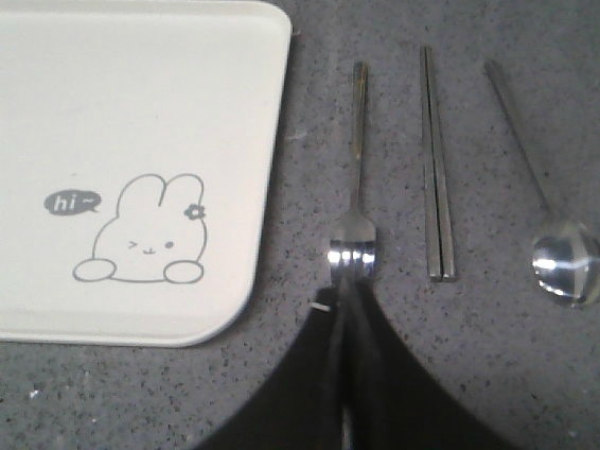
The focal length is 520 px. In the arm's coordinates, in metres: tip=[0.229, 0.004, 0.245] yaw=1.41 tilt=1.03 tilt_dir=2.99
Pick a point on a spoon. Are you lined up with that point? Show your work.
Spoon: at (568, 264)
Spot straight below the gripper: below the picture
Offset right in the picture ≈ 0.113 m
Offset up in the picture ≈ 0.087 m
Picture right, in the arm's axes = (cos(yaw), sin(yaw)) = (cos(1.41), sin(1.41)) = (0.160, 0.987)
Picture up, in the arm's axes = (-sin(yaw), cos(yaw)) = (-0.987, 0.160)
Move = offset right × picture right + offset up × picture up = 0.113 × (0.160, 0.987) + 0.087 × (-0.987, 0.160) = (-0.068, 0.125) m
New position = tip + move = (0.229, 0.004) + (-0.068, 0.125) = (0.161, 0.129) m
Distance to move = √((-0.068)² + 0.125²) = 0.142 m
Lined up (within 0.02 m)? 0.142 ≥ 0.02, so no
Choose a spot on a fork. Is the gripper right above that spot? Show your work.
Fork: at (354, 232)
Spot straight below the gripper: below the picture
Offset right in the picture ≈ 0.003 m
Offset up in the picture ≈ 0.108 m
Picture right, in the arm's axes = (cos(yaw), sin(yaw)) = (cos(1.41), sin(1.41)) = (0.160, 0.987)
Picture up, in the arm's axes = (-sin(yaw), cos(yaw)) = (-0.987, 0.160)
Move = offset right × picture right + offset up × picture up = 0.003 × (0.160, 0.987) + 0.108 × (-0.987, 0.160) = (-0.106, 0.020) m
New position = tip + move = (0.229, 0.004) + (-0.106, 0.020) = (0.123, 0.024) m
Distance to move = √((-0.106)² + 0.020²) = 0.108 m
Lined up (within 0.02 m)? 0.108 ≥ 0.02, so no
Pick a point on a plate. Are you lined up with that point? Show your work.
Plate: at (140, 104)
Spot straight below the gripper: below the picture
Offset right in the picture ≈ -0.135 m
Offset up in the picture ≈ 0.209 m
Picture right, in the arm's axes = (cos(yaw), sin(yaw)) = (cos(1.41), sin(1.41)) = (0.160, 0.987)
Picture up, in the arm's axes = (-sin(yaw), cos(yaw)) = (-0.987, 0.160)
Move = offset right × picture right + offset up × picture up = -0.135 × (0.160, 0.987) + 0.209 × (-0.987, 0.160) = (-0.228, -0.100) m
New position = tip + move = (0.229, 0.004) + (-0.228, -0.100) = (0.001, -0.096) m
Distance to move = √((-0.228)² + (-0.100)²) = 0.249 m
Lined up (within 0.02 m)? 0.249 ≥ 0.02, so no
